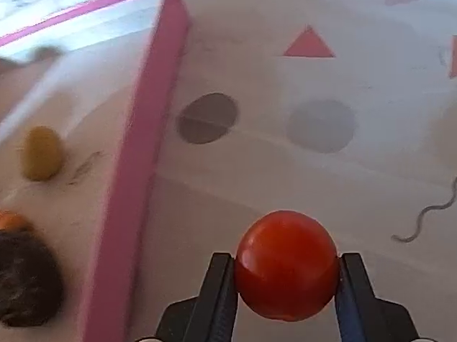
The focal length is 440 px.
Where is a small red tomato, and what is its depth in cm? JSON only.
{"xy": [288, 257], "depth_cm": 10.8}
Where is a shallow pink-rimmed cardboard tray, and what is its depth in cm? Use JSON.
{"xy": [92, 72], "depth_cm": 25.4}
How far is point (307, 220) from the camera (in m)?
0.116
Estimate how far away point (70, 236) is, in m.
0.186
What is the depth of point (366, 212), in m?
0.169
